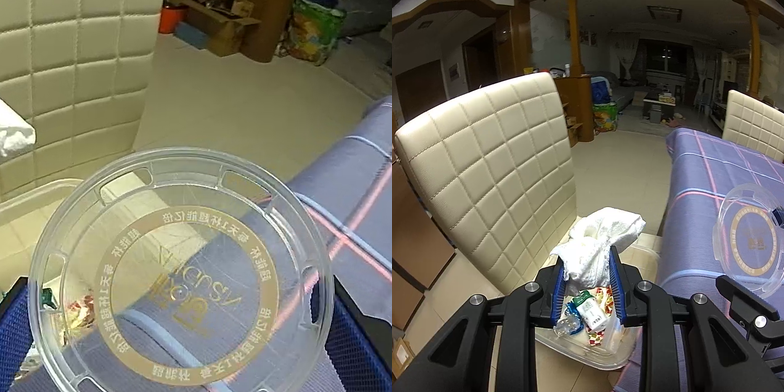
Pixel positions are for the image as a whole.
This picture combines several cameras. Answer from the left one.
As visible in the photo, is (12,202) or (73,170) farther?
(73,170)

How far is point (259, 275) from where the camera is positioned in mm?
114

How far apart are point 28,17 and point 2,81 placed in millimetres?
84

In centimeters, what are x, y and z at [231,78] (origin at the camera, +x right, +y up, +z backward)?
(20.3, 64.7, -202.8)

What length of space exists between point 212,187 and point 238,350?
5.3 cm

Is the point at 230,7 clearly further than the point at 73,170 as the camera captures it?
Yes

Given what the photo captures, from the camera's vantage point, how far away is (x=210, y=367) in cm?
10.3

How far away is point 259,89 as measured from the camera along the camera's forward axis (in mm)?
2022

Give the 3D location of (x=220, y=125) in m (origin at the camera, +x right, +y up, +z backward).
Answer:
(0.114, 0.322, -1.703)

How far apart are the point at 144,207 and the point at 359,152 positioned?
1.097 feet

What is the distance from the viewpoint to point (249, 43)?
87.75 inches

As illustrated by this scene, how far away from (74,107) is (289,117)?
1.559 metres

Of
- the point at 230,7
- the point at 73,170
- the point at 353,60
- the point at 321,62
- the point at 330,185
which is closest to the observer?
the point at 330,185

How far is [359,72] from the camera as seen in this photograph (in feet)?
8.817

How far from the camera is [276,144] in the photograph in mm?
1704

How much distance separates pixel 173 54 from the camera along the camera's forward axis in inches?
80.98

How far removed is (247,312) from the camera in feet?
0.361
